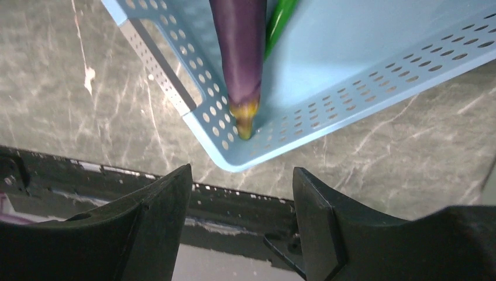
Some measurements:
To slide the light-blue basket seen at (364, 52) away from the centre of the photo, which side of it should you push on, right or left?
left
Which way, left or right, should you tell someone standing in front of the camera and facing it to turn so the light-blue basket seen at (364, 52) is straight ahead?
left
